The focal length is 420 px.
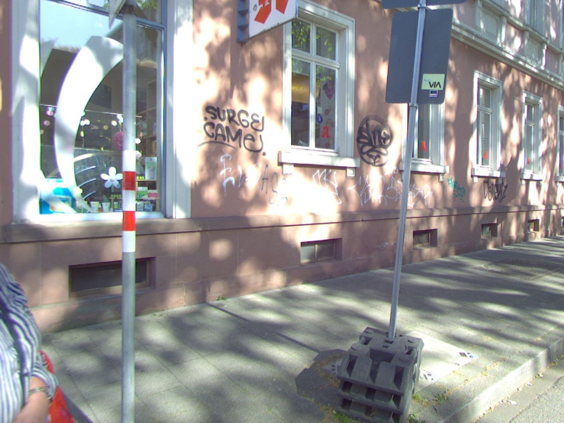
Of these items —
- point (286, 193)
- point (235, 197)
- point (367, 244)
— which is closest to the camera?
point (235, 197)

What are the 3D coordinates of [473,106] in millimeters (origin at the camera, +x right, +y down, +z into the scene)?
(3908, -2059, 8327)

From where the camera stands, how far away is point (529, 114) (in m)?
10.8

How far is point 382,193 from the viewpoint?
21.7 feet

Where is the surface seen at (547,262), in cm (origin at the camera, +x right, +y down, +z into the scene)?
(473, 87, 730)

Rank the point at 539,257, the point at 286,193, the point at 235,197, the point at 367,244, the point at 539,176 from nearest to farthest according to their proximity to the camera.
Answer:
the point at 235,197, the point at 286,193, the point at 367,244, the point at 539,257, the point at 539,176

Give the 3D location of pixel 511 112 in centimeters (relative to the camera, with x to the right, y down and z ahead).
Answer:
(537, -222, 948)

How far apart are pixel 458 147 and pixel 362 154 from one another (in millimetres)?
2945

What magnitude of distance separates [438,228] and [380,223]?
1712mm

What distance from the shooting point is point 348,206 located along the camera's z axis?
20.0ft

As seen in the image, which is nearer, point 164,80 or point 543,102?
point 164,80

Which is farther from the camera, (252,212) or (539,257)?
(539,257)

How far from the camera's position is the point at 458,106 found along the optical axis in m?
7.97

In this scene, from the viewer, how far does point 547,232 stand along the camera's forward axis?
10.7m

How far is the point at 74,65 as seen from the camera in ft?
13.4

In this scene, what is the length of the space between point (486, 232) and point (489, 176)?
3.84ft

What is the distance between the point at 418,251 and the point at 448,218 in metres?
1.13

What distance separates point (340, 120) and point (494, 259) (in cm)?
390

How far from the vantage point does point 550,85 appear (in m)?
10.9

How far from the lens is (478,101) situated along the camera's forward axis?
8426 millimetres

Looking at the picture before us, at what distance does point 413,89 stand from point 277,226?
2749 mm

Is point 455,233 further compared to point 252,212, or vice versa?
point 455,233

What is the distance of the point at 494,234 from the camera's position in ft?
30.2
